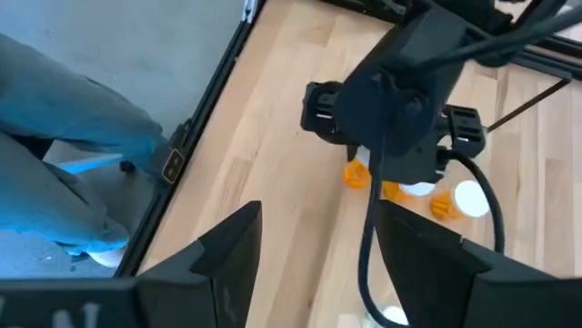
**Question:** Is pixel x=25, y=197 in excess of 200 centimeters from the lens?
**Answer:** No.

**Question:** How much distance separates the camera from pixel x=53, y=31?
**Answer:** 149.0 centimeters.

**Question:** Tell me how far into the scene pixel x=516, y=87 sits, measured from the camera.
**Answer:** 55.4 centimeters.

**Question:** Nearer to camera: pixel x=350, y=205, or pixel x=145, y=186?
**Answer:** Pixel x=350, y=205.

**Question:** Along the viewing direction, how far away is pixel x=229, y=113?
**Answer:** 49.9 centimeters.

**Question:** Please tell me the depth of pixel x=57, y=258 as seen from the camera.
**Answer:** 114.6 centimeters.

